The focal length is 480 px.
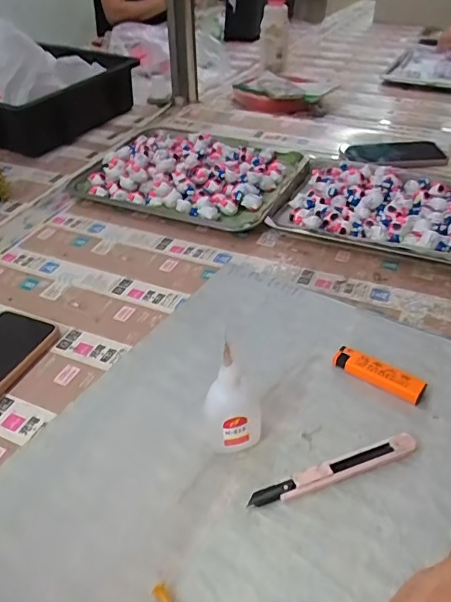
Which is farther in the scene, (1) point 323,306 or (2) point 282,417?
(1) point 323,306

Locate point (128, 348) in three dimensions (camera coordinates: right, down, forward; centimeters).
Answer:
(-9.6, 4.7, 47.0)

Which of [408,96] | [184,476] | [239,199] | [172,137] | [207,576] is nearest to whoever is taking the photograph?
[207,576]

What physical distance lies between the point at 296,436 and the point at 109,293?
0.273 m

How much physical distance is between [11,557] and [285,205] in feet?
1.670

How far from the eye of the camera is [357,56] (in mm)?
1277

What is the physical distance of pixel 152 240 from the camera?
619mm

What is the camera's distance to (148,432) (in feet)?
1.291

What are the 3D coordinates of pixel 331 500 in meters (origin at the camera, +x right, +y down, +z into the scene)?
(0.076, 0.143, 0.342)

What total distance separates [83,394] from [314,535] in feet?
0.743

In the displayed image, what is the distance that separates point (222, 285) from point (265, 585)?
12.35 inches

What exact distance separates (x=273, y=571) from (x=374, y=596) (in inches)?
2.49

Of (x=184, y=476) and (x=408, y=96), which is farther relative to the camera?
(x=408, y=96)

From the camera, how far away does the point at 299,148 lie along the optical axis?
0.834 m

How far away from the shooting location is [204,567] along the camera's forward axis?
310mm

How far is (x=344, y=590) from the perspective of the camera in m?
0.298

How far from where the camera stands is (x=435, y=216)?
591 millimetres

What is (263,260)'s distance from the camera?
58.2cm

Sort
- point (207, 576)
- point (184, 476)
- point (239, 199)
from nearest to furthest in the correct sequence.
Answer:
point (207, 576) < point (184, 476) < point (239, 199)

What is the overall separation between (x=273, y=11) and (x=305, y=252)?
74.3 centimetres

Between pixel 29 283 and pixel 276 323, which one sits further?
pixel 29 283

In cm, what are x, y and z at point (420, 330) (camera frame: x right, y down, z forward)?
(19.3, 3.0, 47.1)

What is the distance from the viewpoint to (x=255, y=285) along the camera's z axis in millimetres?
545
